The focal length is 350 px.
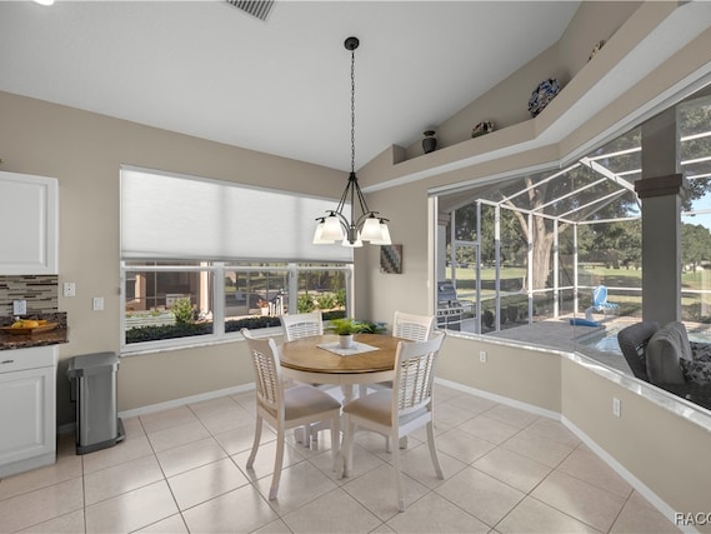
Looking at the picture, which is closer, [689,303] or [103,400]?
[689,303]

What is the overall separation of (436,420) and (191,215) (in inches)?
126

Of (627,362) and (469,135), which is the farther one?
(469,135)

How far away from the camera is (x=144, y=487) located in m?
2.27

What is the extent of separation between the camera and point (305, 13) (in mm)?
2533

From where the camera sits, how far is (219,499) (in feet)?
7.01

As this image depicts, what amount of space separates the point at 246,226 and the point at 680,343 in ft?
12.9

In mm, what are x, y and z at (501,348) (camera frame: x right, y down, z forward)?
(1537, 851, 3568)

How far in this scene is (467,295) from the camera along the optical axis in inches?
161

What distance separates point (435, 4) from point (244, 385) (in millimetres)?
4093

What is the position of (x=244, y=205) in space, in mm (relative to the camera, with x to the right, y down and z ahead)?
(-1281, -709, 4057)

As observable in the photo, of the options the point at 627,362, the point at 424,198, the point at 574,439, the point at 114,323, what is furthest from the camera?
the point at 424,198

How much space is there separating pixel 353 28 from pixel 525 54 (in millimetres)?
1708

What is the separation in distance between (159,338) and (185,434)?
3.61ft

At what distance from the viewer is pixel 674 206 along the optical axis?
205 cm

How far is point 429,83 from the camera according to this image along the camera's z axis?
11.3 ft

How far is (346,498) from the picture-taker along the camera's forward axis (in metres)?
2.12

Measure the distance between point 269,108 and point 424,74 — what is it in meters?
1.55

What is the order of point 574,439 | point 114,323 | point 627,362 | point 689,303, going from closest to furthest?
point 689,303 → point 627,362 → point 574,439 → point 114,323

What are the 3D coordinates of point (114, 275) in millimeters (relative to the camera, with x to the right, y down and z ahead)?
(-2224, 82, 3282)

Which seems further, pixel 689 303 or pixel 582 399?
pixel 582 399

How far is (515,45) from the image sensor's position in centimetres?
310

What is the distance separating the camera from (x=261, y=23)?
257 centimetres
